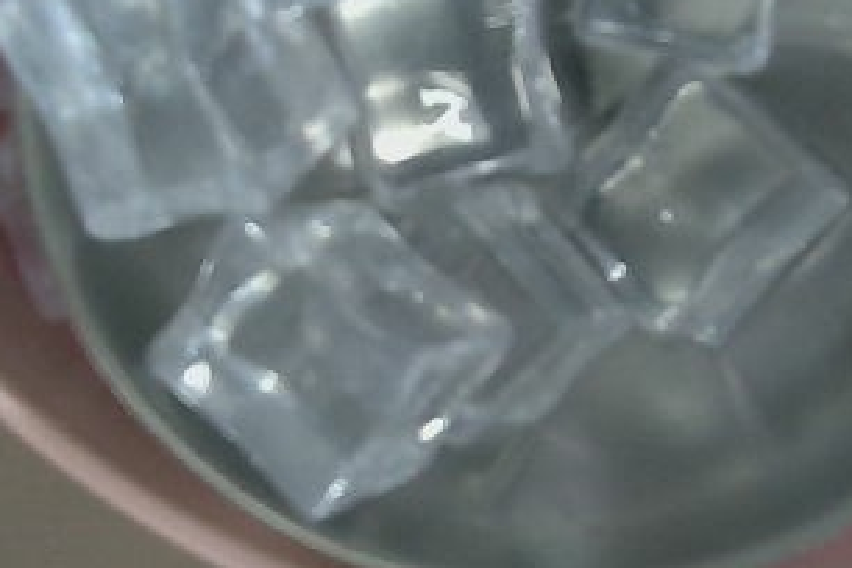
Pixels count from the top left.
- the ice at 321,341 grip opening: 3.0 cm.
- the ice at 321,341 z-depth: 12.5 cm.
